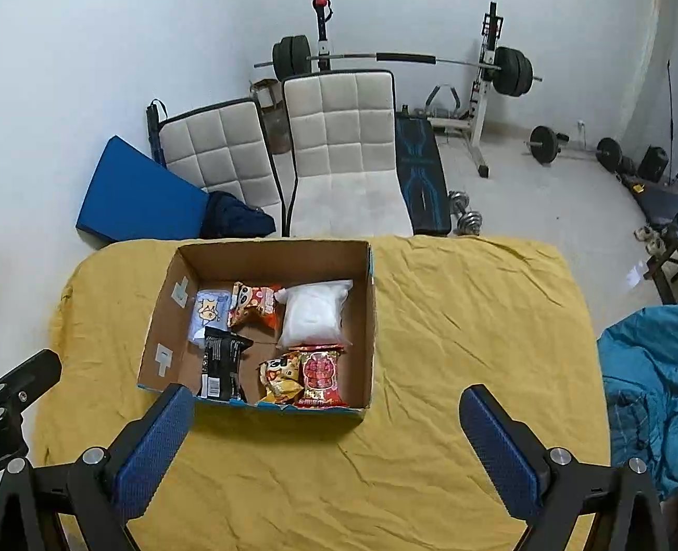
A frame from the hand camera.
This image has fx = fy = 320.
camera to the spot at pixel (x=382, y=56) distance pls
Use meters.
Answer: Approx. 1.504 meters.
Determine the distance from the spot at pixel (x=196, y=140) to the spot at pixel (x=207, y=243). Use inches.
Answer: Approx. 25.7 inches.
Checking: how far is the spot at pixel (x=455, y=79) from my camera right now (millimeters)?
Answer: Approx. 1729 millimeters.
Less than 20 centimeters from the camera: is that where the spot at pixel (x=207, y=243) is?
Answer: No.
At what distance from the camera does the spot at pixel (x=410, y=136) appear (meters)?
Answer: Approx. 1.718 meters.
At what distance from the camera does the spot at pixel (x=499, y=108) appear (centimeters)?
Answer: Approx. 187.4 centimeters.
